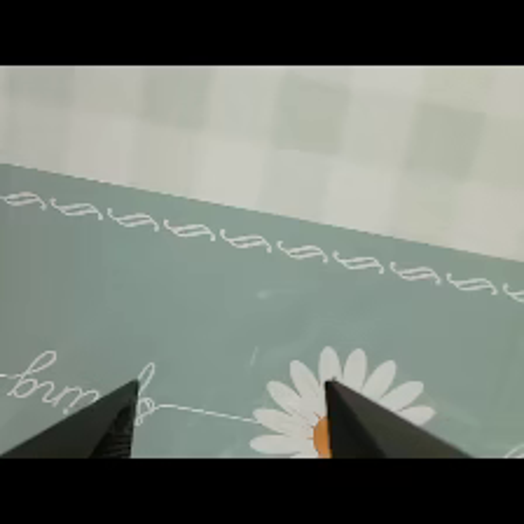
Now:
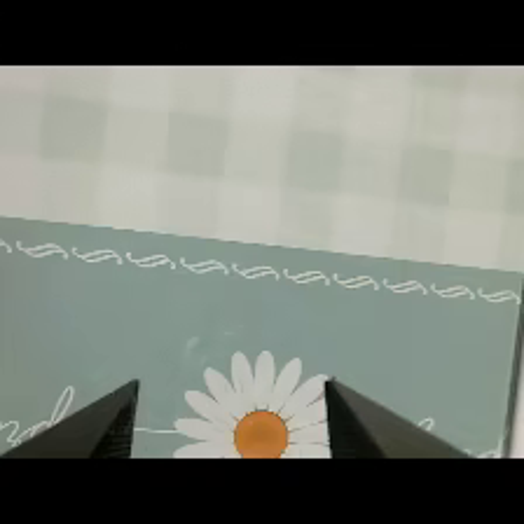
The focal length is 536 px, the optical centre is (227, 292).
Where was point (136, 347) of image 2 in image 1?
[221, 331]
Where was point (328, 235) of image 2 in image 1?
[446, 228]
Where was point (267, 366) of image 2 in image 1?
[359, 365]
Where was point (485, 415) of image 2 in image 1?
out of view
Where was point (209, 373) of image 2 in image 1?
[294, 366]
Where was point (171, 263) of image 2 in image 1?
[266, 246]
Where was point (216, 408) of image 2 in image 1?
[298, 402]
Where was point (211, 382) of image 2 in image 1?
[296, 375]
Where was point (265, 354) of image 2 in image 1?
[358, 352]
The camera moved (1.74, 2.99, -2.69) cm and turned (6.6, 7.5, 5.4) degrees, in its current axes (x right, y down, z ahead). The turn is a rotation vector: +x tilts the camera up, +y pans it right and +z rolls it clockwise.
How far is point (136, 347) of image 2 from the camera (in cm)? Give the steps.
In image 1: (221, 331)
Lens distortion: small
With the camera's turn undone = (221, 331) rotated by (-6.6, -7.5, -5.4) degrees = (156, 398)
Parallax in y = 398 − 347 = 51 px
Pixels from centre = 398 − 292 = 106 px
Depth = (focal length × move down − pixels from centre × move ahead) / parallax = (536 × 2.99 − 106 × (-2.69)) / 51 = (1602.64 − (-285.14)) / 51 = 1887.78 / 51 = 37.0 cm
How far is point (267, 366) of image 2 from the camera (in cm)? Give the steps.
In image 1: (359, 365)
Lens distortion: small
With the camera's turn undone = (359, 365) rotated by (-6.6, -7.5, -5.4) degrees = (298, 417)
Parallax in y = 417 − 366 = 51 px
Pixels from centre = 417 − 292 = 125 px
Depth = (focal length × move down − pixels from centre × move ahead) / parallax = (536 × 2.99 − 125 × (-2.69)) / 51 = (1602.64 − (-336.25)) / 51 = 1938.89 / 51 = 38.0 cm
